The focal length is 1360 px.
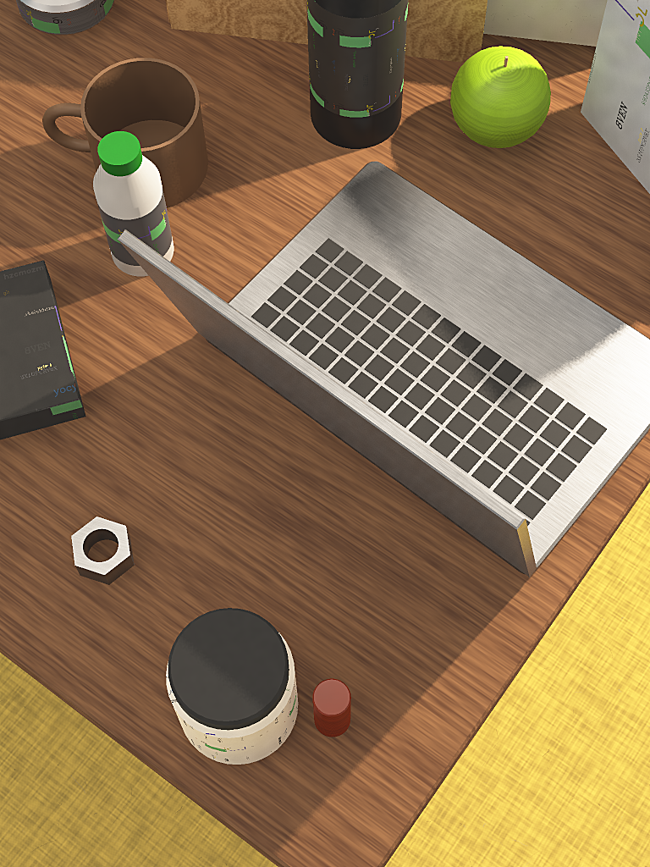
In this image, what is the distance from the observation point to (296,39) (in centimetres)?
116.4

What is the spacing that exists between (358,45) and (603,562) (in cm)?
86.2

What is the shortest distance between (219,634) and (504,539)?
0.610 feet

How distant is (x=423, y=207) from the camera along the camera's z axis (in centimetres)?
107.6

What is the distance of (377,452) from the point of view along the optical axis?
90.5 cm

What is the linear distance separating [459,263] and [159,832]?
81.1 centimetres

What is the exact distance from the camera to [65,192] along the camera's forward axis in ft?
3.614

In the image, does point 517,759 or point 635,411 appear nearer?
point 635,411

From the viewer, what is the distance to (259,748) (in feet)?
2.840

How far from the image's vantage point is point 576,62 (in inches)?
45.48

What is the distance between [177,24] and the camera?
1.172 m

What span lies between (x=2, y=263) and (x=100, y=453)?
18.9 cm

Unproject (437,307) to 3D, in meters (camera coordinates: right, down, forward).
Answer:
(0.086, -0.096, 1.035)

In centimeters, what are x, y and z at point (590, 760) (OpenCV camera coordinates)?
(30.6, 37.7, 156.6)

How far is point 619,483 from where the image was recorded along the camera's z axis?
0.982m

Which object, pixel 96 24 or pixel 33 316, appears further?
pixel 96 24

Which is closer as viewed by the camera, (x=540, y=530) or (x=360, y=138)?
(x=540, y=530)
